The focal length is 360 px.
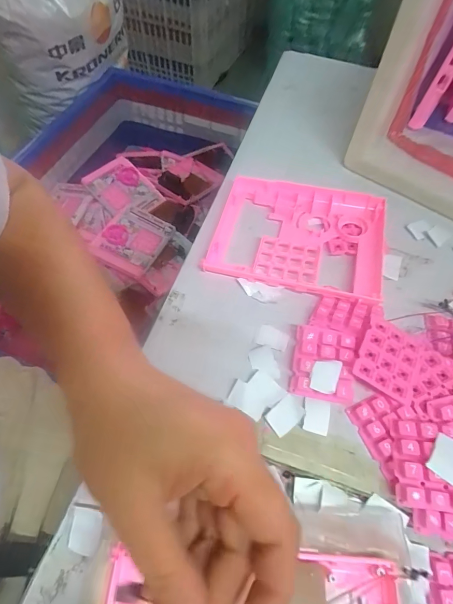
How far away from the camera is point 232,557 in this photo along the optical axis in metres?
0.157

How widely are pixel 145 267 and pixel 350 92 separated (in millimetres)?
494

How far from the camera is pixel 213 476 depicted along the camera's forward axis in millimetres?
147

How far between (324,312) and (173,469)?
0.208 metres

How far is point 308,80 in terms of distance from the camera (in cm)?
56.5

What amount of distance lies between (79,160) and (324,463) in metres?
1.165

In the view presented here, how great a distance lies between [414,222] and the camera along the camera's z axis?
39.6 cm

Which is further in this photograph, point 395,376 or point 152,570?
point 395,376

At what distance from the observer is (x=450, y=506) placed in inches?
9.52

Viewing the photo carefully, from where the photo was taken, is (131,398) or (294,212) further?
(294,212)

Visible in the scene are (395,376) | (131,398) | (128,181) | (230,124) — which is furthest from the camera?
(230,124)

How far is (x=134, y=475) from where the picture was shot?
152 millimetres

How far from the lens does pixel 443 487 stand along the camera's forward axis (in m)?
0.244

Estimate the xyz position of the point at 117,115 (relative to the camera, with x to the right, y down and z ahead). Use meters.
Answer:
(-0.326, -0.557, 1.074)

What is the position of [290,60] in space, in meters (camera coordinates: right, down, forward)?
(0.102, -0.384, 0.571)

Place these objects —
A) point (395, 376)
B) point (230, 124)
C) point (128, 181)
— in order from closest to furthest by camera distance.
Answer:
point (395, 376), point (128, 181), point (230, 124)

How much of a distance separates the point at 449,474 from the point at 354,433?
6.4cm

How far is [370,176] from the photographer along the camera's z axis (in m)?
0.426

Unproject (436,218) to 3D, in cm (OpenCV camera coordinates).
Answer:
(23.5, -9.3, 40.1)

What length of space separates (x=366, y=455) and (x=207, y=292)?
18.7 cm

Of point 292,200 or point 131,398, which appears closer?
point 131,398

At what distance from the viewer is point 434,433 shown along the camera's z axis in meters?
0.260

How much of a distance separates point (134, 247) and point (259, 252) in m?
0.483
